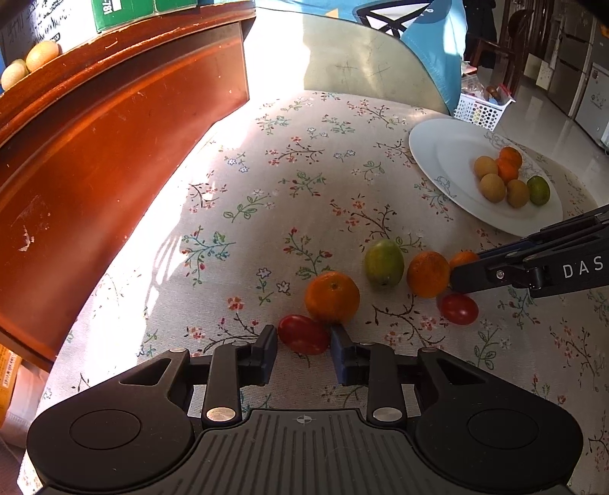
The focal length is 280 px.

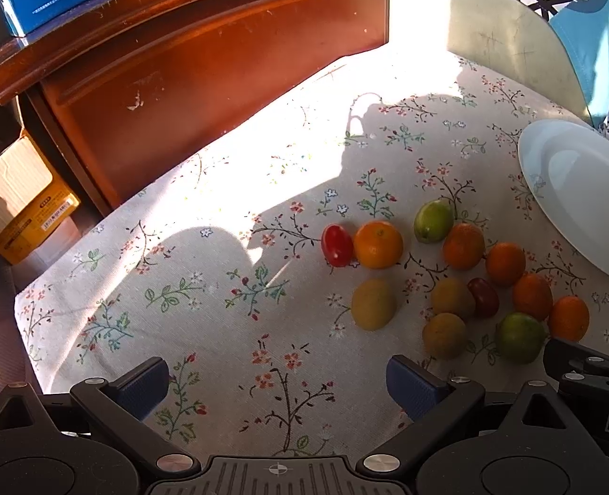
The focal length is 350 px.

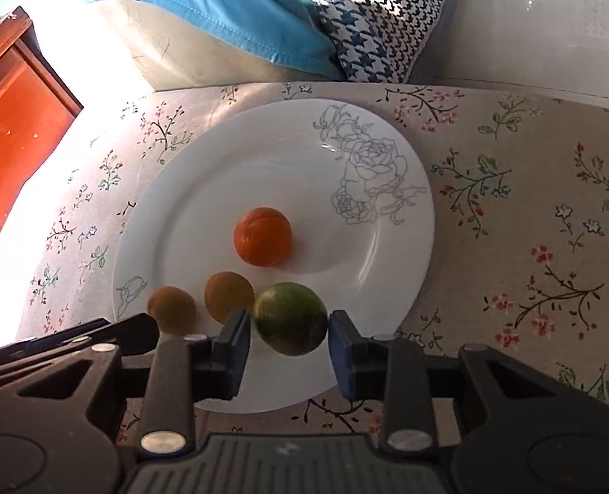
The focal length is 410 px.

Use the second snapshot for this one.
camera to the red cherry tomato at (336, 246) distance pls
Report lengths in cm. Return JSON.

{"value_cm": 22.8}

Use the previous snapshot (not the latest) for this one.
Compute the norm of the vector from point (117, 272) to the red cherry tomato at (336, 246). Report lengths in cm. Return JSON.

{"value_cm": 16.6}

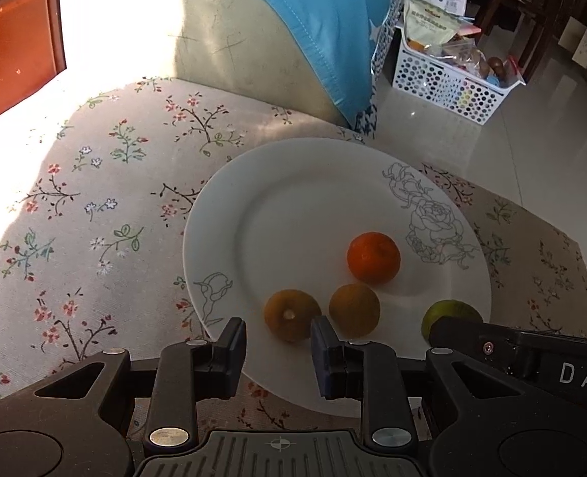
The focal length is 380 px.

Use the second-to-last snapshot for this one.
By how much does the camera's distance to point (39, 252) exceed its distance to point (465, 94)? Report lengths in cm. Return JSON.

{"value_cm": 9.0}

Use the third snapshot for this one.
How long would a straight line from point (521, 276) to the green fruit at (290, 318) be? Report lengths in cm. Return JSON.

{"value_cm": 11.9}

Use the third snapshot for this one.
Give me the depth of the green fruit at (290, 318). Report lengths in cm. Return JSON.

{"value_cm": 14.1}

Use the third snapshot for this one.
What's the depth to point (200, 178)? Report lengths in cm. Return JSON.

{"value_cm": 28.5}

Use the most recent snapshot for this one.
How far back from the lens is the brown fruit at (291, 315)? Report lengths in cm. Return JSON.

{"value_cm": 19.3}

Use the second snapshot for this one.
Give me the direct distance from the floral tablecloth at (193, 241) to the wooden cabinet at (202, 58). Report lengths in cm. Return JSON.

{"value_cm": 16.8}

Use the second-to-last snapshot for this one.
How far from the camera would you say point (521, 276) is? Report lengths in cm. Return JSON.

{"value_cm": 18.5}

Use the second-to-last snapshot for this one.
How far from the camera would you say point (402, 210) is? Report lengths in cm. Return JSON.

{"value_cm": 21.1}

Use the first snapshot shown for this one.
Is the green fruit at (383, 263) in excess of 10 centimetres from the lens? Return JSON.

{"value": true}

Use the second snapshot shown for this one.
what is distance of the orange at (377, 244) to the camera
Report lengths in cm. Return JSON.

{"value_cm": 21.9}

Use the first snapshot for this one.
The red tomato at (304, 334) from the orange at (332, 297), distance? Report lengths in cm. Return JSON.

{"value_cm": 2.6}

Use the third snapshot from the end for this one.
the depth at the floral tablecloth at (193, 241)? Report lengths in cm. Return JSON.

{"value_cm": 25.7}

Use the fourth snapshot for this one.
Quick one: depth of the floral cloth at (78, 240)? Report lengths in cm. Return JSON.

{"value_cm": 21.8}

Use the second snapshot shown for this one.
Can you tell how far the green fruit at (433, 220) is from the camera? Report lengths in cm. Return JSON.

{"value_cm": 22.8}

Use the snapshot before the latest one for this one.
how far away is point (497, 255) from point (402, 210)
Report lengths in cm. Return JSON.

{"value_cm": 5.5}

